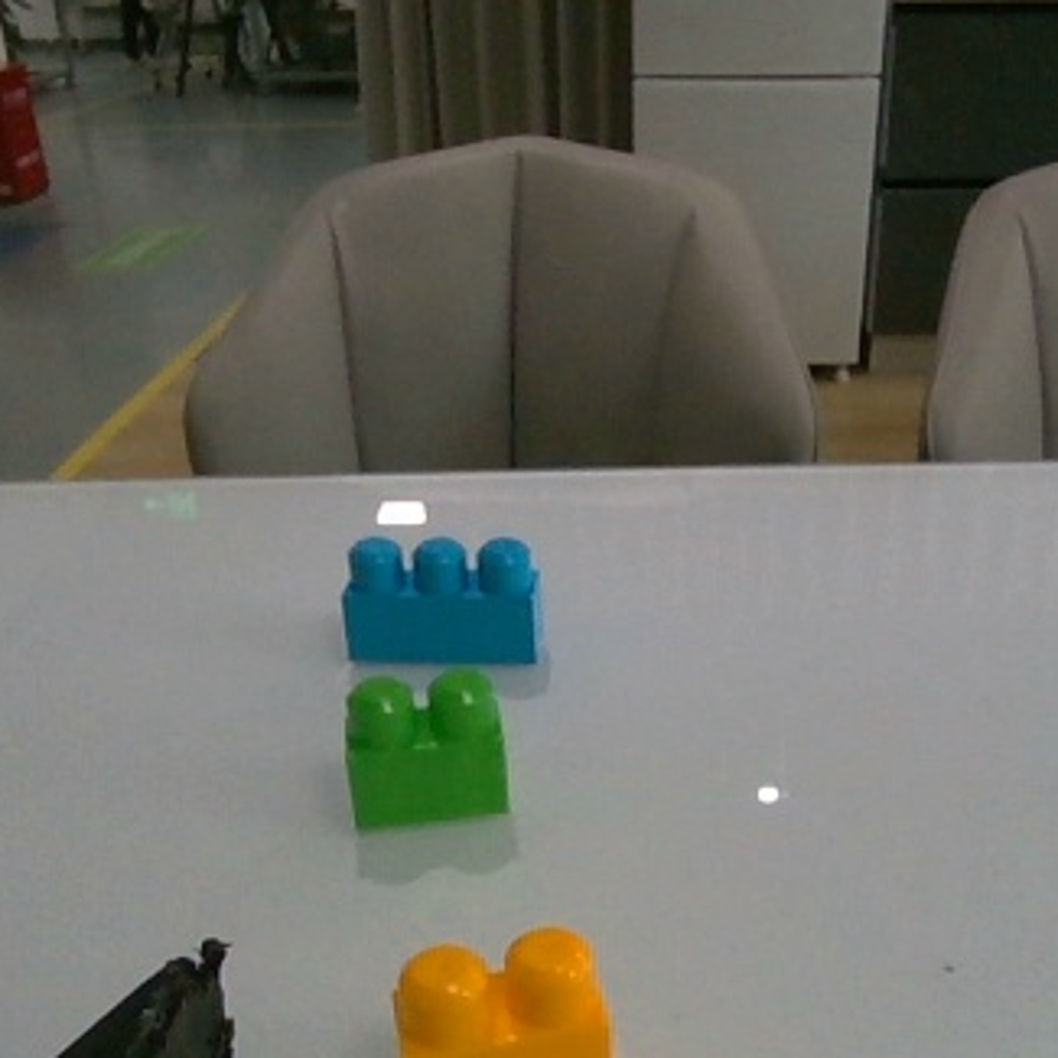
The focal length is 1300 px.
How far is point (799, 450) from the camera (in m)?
0.965
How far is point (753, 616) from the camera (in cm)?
69.7
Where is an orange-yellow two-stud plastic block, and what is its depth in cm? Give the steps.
Location: (506, 1049)
Edge pixels: (400, 1052), (606, 1018)
Apparent span = √((606 - 400)² + (1052 - 1018)²) = 209 px
Actual span ≈ 6.1 cm
Distance from the camera = focal length · actual span / apparent span = 1300 · 6.1 / 209 = 37.9 cm
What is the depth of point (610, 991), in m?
0.454
